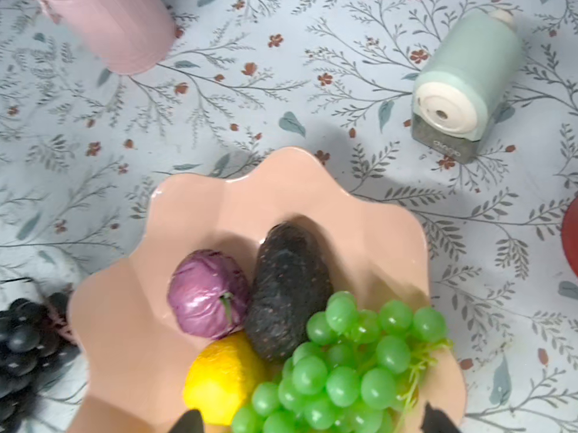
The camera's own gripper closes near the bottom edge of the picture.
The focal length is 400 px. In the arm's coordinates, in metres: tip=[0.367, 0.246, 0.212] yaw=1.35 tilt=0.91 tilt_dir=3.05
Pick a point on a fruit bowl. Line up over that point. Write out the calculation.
Fruit bowl: pixel (208, 212)
Where the gripper would land: (351, 414)
Offset right in the image: about -0.106 m
Offset up in the image: about 0.131 m
Image right, in the arm's axes = (cos(yaw), sin(yaw)) = (cos(1.35), sin(1.35)) = (0.219, 0.976)
Image up, in the arm's axes = (-sin(yaw), cos(yaw)) = (-0.976, 0.219)
Move = offset right * image right + offset up * image up = -0.106 * (0.219, 0.976) + 0.131 * (-0.976, 0.219) = (-0.151, -0.075) m
Goal = tip + move = (0.367, 0.246) + (-0.151, -0.075) = (0.216, 0.171) m
Distance to move = sqrt((-0.151)^2 + (-0.075)^2) = 0.169 m
Lined up to begin with (within 0.02 m)? 0.169 >= 0.02, so no
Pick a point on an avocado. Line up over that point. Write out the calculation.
Avocado: pixel (290, 290)
Where the gripper would land: (351, 414)
Offset right in the image: about -0.037 m
Offset up in the image: about 0.066 m
Image right, in the arm's axes = (cos(yaw), sin(yaw)) = (cos(1.35), sin(1.35)) = (0.219, 0.976)
Image up, in the arm's axes = (-sin(yaw), cos(yaw)) = (-0.976, 0.219)
Move = offset right * image right + offset up * image up = -0.037 * (0.219, 0.976) + 0.066 * (-0.976, 0.219) = (-0.073, -0.022) m
Goal = tip + move = (0.367, 0.246) + (-0.073, -0.022) = (0.294, 0.224) m
Distance to move = sqrt((-0.073)^2 + (-0.022)^2) = 0.076 m
Lined up to begin with (within 0.02 m)? 0.076 >= 0.02, so no
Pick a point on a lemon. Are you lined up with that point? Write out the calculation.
Lemon: pixel (227, 368)
Where the gripper would land: (351, 414)
Offset right in the image: about -0.078 m
Offset up in the image: about 0.024 m
Image right, in the arm's axes = (cos(yaw), sin(yaw)) = (cos(1.35), sin(1.35)) = (0.219, 0.976)
Image up, in the arm's axes = (-sin(yaw), cos(yaw)) = (-0.976, 0.219)
Move = offset right * image right + offset up * image up = -0.078 * (0.219, 0.976) + 0.024 * (-0.976, 0.219) = (-0.041, -0.071) m
Goal = tip + move = (0.367, 0.246) + (-0.041, -0.071) = (0.326, 0.175) m
Distance to move = sqrt((-0.041)^2 + (-0.071)^2) = 0.082 m
Lined up (within 0.02 m)? 0.082 >= 0.02, so no
